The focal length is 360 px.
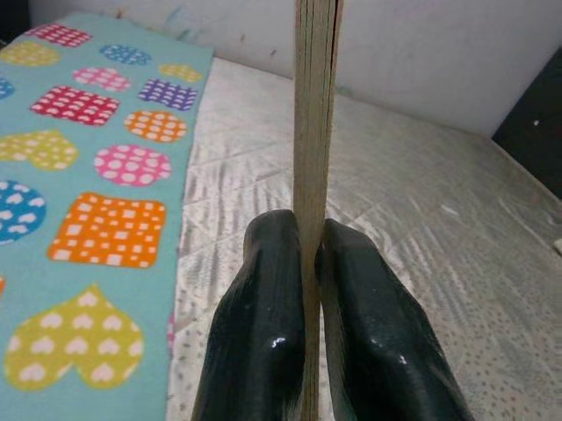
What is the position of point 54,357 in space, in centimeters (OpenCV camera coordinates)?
(-23.4, 15.0, 36.4)

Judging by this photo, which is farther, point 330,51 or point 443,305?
point 443,305

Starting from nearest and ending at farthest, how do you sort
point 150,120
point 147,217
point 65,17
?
1. point 147,217
2. point 150,120
3. point 65,17

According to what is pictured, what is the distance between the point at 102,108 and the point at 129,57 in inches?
11.85

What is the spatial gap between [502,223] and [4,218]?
3.542 ft

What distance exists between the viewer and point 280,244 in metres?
0.078

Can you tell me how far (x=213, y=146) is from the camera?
77.2 cm

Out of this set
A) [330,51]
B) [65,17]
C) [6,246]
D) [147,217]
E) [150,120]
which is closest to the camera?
[330,51]

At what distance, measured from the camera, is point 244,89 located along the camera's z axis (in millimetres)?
1077

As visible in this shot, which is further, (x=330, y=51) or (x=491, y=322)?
(x=491, y=322)

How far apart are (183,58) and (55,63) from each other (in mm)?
371

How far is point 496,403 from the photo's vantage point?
1.623 feet

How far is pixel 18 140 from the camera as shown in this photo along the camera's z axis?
591 millimetres

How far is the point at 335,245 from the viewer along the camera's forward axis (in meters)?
0.081

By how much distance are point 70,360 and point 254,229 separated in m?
0.382

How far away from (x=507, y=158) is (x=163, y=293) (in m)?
1.474

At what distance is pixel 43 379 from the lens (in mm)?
347

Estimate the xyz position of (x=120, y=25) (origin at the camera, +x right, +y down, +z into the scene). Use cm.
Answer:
(-51.1, -57.9, 111.2)

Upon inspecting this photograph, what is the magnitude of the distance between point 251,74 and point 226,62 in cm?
9.3

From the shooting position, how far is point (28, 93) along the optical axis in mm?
696

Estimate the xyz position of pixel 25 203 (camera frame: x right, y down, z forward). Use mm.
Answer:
(-362, -9, 499)

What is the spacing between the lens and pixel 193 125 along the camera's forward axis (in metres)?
0.812

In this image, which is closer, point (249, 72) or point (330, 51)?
point (330, 51)
